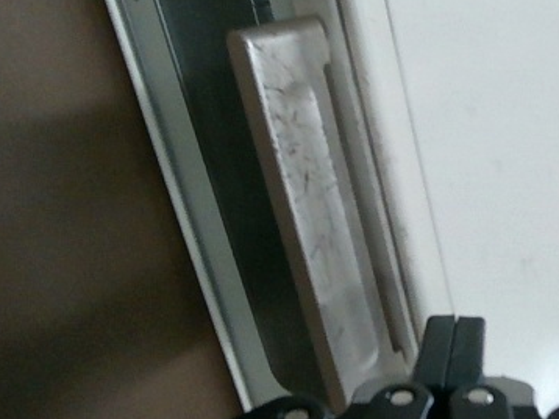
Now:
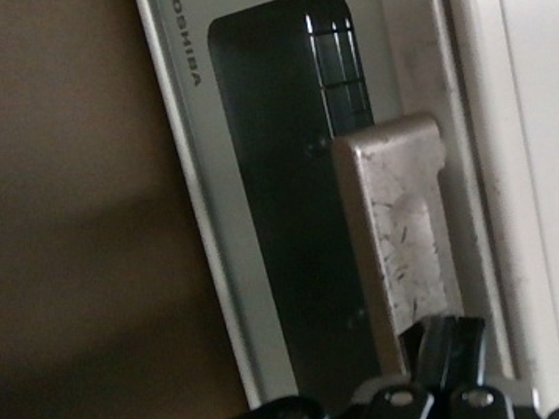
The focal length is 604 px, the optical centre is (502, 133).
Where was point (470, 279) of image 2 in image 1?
[351, 159]
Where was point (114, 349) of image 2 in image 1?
[78, 239]
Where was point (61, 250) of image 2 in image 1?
[24, 150]
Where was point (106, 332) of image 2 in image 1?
[70, 223]
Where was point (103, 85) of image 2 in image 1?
[56, 0]
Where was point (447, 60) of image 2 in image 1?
out of view
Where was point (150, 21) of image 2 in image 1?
out of view
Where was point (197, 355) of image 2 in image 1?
[156, 249]
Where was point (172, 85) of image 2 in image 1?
[118, 0]
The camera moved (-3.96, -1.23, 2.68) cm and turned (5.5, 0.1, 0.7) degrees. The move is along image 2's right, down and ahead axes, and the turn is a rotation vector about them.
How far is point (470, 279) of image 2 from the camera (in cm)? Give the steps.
Match in image 1: (351, 159)
Lens distortion: small
Without the rotation = (351, 159) rotated by (-5.5, -0.1, -0.7) degrees = (349, 219)
Disparity in x = 349 − 470 = -121 px
Pixels from centre = 349 − 502 = -153 px
Depth = (focal length × move right − pixels from centre × move ahead) ÷ disparity = (604 × (-3.96) − (-153) × 2.68) ÷ (-121) = (-2391.84 − (-410.04)) ÷ (-121) = -1981.8 ÷ (-121) = 16.4 cm
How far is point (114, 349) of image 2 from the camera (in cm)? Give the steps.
Match in image 1: (78, 239)
Lens distortion: small
Without the rotation = (78, 239) rotated by (-5.5, -0.1, -0.7) degrees = (69, 306)
Disparity in x = 69 − 114 = -45 px
Pixels from centre = 69 − 502 = -433 px
Depth = (focal length × move right − pixels from centre × move ahead) ÷ disparity = (604 × (-3.96) − (-433) × 2.68) ÷ (-45) = (-2391.84 − (-1160.44)) ÷ (-45) = -1231.4 ÷ (-45) = 27.4 cm
